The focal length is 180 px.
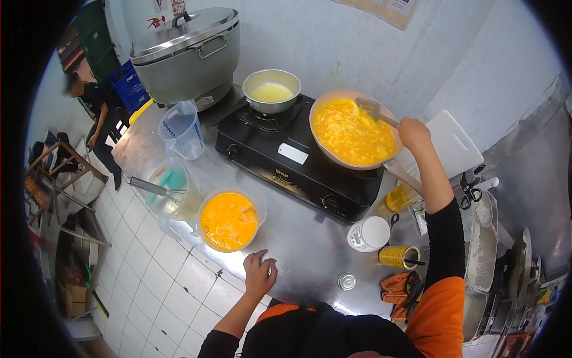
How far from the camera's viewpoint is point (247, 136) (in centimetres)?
63.2

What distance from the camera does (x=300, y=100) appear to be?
0.649 meters

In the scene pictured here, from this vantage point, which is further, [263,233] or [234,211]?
[263,233]

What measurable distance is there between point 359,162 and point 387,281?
0.415m

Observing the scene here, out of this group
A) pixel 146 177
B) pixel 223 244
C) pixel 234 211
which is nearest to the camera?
pixel 223 244

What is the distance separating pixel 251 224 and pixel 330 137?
0.314 meters

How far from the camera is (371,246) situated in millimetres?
544

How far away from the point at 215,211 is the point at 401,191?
605 millimetres

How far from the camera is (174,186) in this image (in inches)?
20.73

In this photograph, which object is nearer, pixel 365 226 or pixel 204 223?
pixel 204 223

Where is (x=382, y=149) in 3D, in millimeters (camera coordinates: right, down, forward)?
(237, -85, 511)

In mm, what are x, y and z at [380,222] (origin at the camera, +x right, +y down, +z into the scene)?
(255, 151, 562)

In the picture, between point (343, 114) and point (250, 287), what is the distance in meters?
0.594

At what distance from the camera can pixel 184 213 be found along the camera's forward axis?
0.468m

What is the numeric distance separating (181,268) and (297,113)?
1.445 metres

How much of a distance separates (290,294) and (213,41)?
2.643 ft

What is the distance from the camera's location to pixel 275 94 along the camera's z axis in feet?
1.947

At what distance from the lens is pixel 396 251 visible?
471mm

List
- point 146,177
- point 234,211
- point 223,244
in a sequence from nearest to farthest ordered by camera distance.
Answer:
point 223,244
point 234,211
point 146,177

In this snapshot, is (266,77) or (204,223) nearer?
(204,223)

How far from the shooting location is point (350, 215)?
555mm

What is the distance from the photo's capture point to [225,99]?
30.33 inches

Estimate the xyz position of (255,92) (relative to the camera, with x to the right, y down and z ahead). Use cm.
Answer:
(-17.3, -30.0, 58.3)
